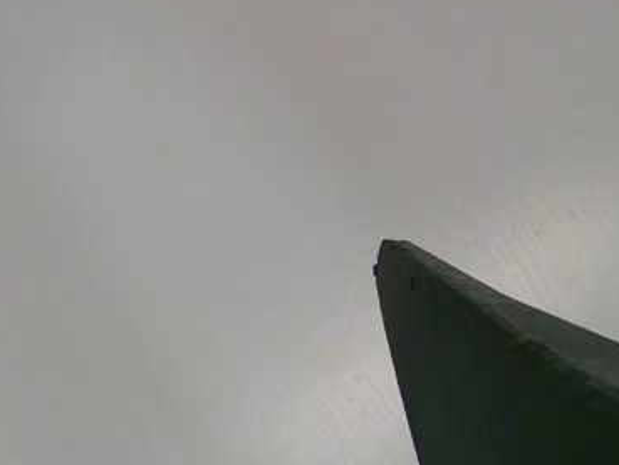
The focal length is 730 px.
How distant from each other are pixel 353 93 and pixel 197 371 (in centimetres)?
14.6

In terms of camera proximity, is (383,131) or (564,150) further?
(564,150)

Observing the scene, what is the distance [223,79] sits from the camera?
0.323 metres

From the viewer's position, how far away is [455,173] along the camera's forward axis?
1.174ft

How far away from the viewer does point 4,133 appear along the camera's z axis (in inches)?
11.63

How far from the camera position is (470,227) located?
1.184ft

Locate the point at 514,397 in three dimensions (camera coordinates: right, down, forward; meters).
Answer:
(0.025, 0.021, 0.099)

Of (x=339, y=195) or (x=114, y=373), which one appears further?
(x=339, y=195)

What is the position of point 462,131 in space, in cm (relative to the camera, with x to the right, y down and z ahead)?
(7.0, -4.8, 35.8)

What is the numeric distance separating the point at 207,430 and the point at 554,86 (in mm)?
232

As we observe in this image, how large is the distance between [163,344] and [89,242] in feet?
0.184

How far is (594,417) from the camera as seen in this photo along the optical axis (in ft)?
0.269

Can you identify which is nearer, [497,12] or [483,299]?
[483,299]

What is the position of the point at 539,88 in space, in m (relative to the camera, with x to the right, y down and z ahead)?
(0.108, -0.070, 0.370)

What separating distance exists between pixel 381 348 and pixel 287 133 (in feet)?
0.354

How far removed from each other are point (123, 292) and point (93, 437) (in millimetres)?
64

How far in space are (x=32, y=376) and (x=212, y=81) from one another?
15.3 centimetres

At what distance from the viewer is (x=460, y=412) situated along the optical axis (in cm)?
11.6

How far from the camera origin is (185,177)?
0.320 metres

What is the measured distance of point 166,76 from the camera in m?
0.316

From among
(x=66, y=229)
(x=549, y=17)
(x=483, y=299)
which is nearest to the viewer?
(x=483, y=299)

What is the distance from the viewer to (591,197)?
379 millimetres

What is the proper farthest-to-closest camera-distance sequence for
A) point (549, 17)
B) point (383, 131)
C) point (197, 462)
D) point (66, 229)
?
point (549, 17), point (383, 131), point (197, 462), point (66, 229)
